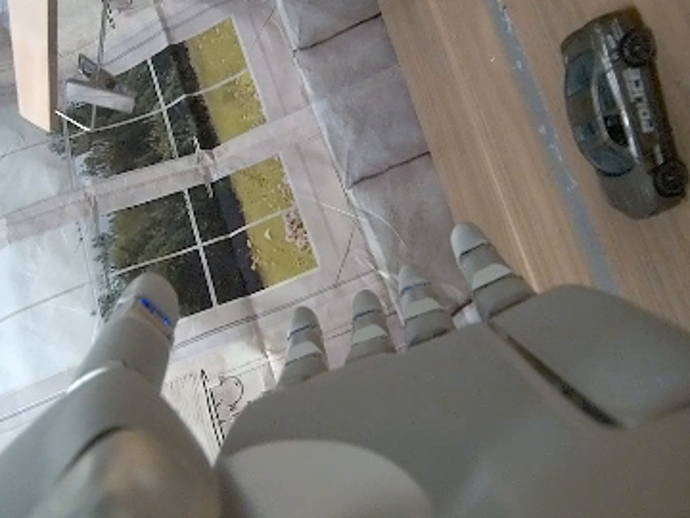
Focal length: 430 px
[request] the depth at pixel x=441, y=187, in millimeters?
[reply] ~521 mm
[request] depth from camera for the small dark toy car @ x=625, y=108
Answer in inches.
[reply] ~6.5 in
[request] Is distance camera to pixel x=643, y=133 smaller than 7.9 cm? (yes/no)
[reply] no
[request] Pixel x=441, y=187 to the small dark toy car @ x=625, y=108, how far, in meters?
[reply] ~0.356 m
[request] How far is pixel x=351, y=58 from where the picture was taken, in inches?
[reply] ~21.6 in
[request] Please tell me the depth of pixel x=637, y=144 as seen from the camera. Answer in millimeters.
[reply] ~167 mm
